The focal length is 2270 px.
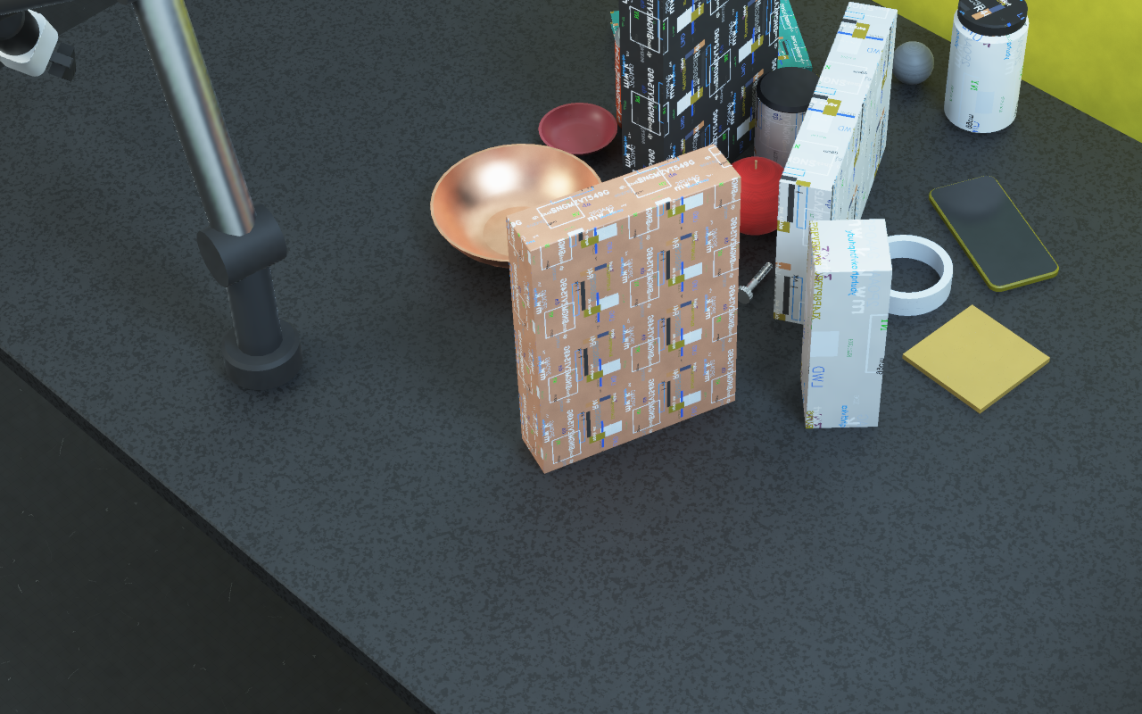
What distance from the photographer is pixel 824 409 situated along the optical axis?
7.072ft

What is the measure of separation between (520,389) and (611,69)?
0.58 metres

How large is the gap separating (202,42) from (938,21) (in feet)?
2.91

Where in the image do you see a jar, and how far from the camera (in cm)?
[986, 63], 239.0 cm

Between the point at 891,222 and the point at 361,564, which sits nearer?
the point at 361,564

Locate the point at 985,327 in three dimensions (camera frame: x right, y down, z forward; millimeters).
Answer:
(412, -30, 2254)

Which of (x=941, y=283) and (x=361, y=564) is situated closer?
(x=361, y=564)

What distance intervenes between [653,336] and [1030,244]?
0.48 m

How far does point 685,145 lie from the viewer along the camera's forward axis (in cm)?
234.4

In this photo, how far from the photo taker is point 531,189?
2.41 meters

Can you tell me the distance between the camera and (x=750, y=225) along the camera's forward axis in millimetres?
2327

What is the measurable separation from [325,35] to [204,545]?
2.409ft

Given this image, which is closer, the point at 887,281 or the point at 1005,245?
the point at 887,281

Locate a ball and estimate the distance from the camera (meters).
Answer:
(913, 62), 2.493 meters

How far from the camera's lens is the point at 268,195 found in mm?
2436

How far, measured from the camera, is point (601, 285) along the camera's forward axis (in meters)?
2.01

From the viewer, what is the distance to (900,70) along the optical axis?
8.206 feet

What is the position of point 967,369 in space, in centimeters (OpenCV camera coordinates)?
(38.7, 1.2, 221.5)

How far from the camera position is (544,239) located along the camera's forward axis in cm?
194.7
